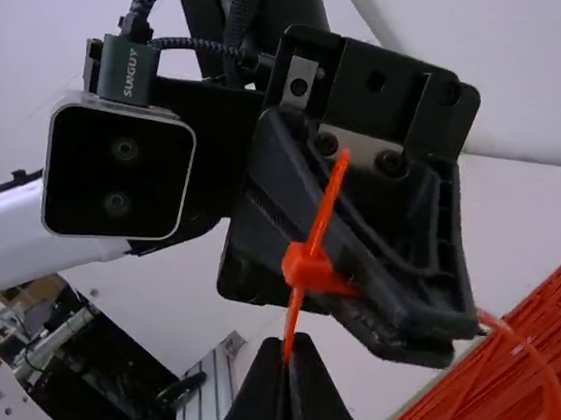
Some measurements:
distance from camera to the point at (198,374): 0.79 metres
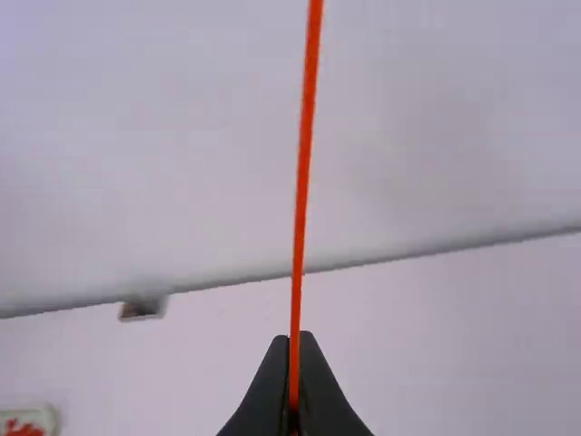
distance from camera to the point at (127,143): 0.32 metres
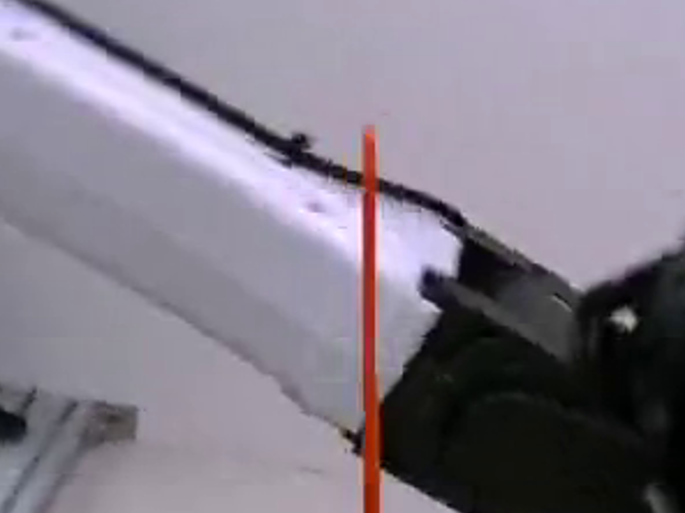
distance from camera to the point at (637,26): 0.73 metres
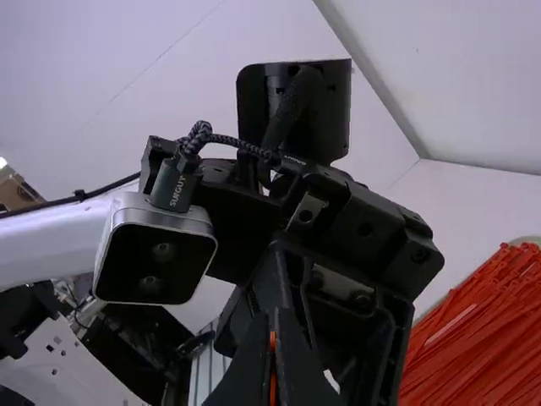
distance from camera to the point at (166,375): 2.06 metres
